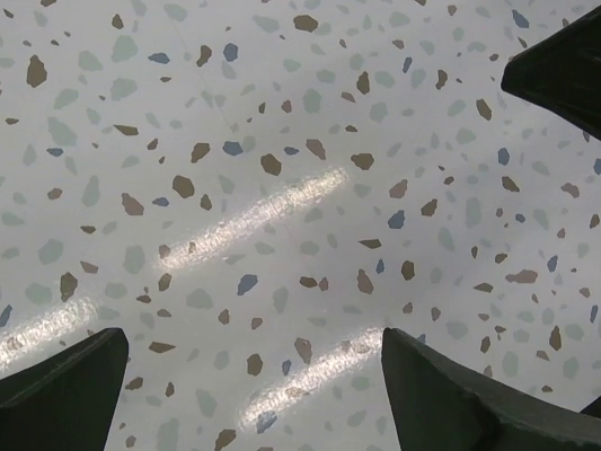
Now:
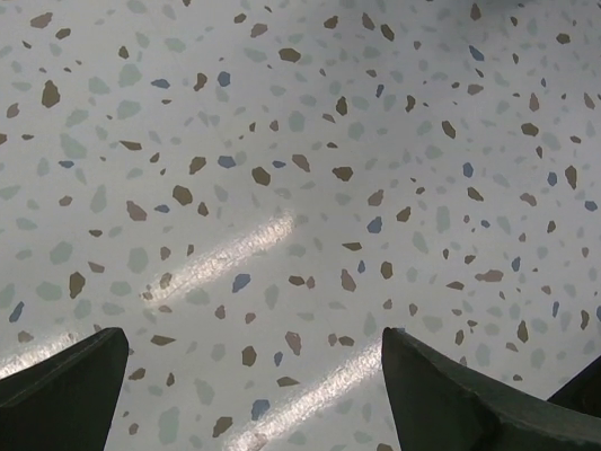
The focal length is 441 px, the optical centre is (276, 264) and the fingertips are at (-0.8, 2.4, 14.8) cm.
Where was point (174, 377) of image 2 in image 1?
[173, 387]
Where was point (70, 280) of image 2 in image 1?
[61, 281]
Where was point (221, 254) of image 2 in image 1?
[225, 252]
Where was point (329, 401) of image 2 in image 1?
[341, 413]
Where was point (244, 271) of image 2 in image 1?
[250, 271]
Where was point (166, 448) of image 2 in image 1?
out of view
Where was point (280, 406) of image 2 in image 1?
[287, 418]
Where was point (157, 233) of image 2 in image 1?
[155, 230]
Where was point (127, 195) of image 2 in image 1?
[123, 187]
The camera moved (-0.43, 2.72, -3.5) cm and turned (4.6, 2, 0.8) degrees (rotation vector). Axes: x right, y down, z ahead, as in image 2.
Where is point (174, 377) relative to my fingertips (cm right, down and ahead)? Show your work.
In image 1: (173, 387)
Lens distortion: small
Without the rotation = (173, 387) rotated by (-4.6, -2, -0.8) degrees = (156, 429)
Disparity in y = 429 - 377 = 52 px
Pixels from centre = 429 - 264 = 165 px
Depth = (focal length × move down - pixels from centre × move ahead) / disparity = (441 × 2.72 - 165 × (-3.5)) / 52 = (1199.52 - (-577.5)) / 52 = 1777.02 / 52 = 34.2 cm
Right of the camera = (x - centre x) × depth / focal length = (174 - 276) × 34.2 / 441 = -7.9 cm
Down from the camera = (y - centre y) × depth / focal length = (377 - 264) × 34.2 / 441 = 8.8 cm
From the fingertips = (right, down, depth) - fingertips = (-7.9, 8.8, 34.2) - (-0.8, 2.4, 14.8) = (-7.1, 6.4, 19.4) cm
Between the fingers? no
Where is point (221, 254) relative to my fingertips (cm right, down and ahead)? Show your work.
In image 1: (225, 252)
Lens distortion: small
Without the rotation = (225, 252) rotated by (-4.6, -2, -0.8) degrees = (209, 288)
Disparity in y = 288 - 254 = 34 px
Pixels from centre = 288 - 264 = 24 px
Depth = (focal length × move down - pixels from centre × move ahead) / disparity = (441 × 2.72 - 24 × (-3.5)) / 34 = (1199.52 - (-84)) / 34 = 1283.52 / 34 = 37.8 cm
Right of the camera = (x - centre x) × depth / focal length = (221 - 276) × 37.8 / 441 = -4.7 cm
Down from the camera = (y - centre y) × depth / focal length = (254 - 264) × 37.8 / 441 = -0.9 cm
From the fingertips = (right, down, depth) - fingertips = (-4.7, -0.9, 37.8) - (-0.8, 2.4, 14.8) = (-3.9, -3.3, 23.0) cm
Between the fingers? no
